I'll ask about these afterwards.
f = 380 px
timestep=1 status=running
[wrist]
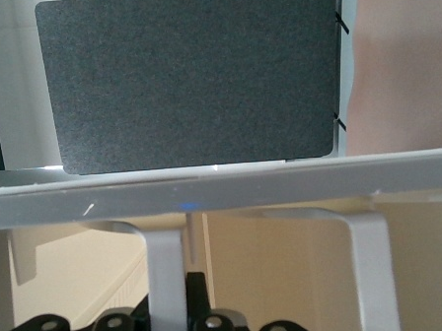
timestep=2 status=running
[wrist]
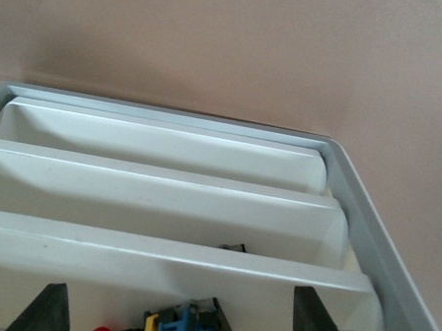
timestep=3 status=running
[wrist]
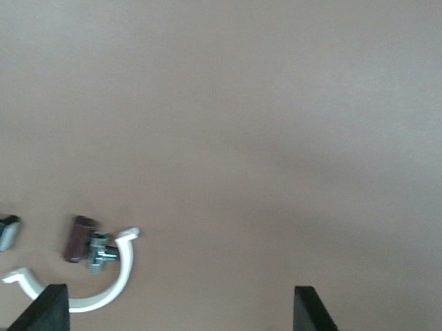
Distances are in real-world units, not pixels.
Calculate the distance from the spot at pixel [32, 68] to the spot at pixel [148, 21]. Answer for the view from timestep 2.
10.5 cm

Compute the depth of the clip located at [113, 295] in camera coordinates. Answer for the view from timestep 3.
54.5 cm

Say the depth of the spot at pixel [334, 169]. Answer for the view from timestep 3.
55.8 cm

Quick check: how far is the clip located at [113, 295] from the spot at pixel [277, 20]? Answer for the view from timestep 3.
44.4 cm

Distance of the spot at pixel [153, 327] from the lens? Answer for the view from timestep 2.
19.5 cm

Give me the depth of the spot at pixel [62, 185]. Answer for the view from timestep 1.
11.5 cm

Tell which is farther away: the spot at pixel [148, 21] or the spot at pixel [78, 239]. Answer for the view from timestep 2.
The spot at pixel [148, 21]

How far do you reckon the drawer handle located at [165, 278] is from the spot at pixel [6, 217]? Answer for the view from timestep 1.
5.2 cm

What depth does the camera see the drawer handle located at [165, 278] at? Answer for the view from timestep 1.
11.8 cm

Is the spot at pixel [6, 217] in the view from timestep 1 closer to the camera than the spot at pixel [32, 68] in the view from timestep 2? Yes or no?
Yes

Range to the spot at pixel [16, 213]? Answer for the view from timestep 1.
11.3 cm

